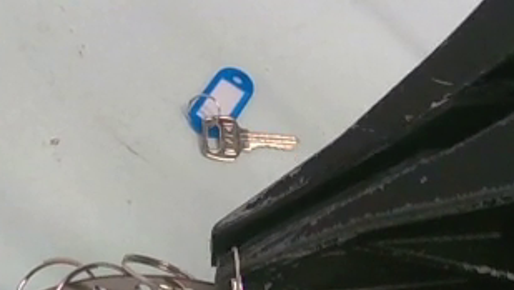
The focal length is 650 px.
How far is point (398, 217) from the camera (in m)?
0.129
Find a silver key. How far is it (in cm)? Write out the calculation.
Pixel: (225, 140)
Opposite edges: (202, 139), (296, 139)
Size in the image = 296 - 202 = 94 px
Physical size ≈ 5.1 cm
Depth = focal length * physical size / size in the image = 650 * 5.1 / 94 = 35.3 cm
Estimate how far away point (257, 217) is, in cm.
14.9
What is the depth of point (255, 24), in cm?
37.9
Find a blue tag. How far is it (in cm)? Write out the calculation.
Pixel: (228, 92)
Opposite edges: (205, 89), (237, 116)
Size in the image = sqrt((237 - 205)^2 + (116 - 89)^2) = 42 px
Physical size ≈ 2.2 cm
Depth = focal length * physical size / size in the image = 650 * 2.2 / 42 = 34.0 cm
